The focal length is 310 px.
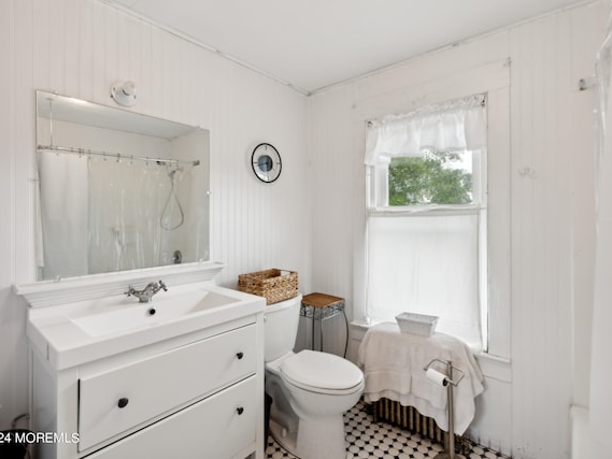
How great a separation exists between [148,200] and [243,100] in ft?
3.11

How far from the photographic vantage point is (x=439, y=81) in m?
1.91

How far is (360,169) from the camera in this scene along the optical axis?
2.29 m

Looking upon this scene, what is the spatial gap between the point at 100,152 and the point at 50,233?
1.47 feet

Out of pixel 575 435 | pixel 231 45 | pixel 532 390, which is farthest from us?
pixel 231 45

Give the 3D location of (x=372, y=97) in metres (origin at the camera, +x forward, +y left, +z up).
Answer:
(2.22, -0.48, 0.95)

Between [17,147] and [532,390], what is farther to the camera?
[532,390]

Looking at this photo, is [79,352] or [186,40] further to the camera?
[186,40]

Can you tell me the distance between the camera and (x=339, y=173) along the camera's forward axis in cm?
241

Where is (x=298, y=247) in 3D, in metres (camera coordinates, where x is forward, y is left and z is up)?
(2.54, 0.06, -0.15)

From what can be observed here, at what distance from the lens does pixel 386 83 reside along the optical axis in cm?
215

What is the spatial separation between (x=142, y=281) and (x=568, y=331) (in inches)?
85.7

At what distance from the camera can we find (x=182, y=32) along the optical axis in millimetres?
1804

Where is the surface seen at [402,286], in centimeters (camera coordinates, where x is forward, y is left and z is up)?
(208, -66, -39)

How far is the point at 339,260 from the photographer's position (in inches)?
95.7

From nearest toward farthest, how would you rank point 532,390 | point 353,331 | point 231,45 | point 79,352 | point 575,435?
1. point 79,352
2. point 575,435
3. point 532,390
4. point 231,45
5. point 353,331

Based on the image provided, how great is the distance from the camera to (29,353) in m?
1.34

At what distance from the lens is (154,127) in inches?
68.5

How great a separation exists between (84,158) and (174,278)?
739 millimetres

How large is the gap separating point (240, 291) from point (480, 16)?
200 centimetres

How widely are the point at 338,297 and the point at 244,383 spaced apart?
1.08 m

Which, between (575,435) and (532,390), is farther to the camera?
(532,390)

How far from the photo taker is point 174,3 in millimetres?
1567
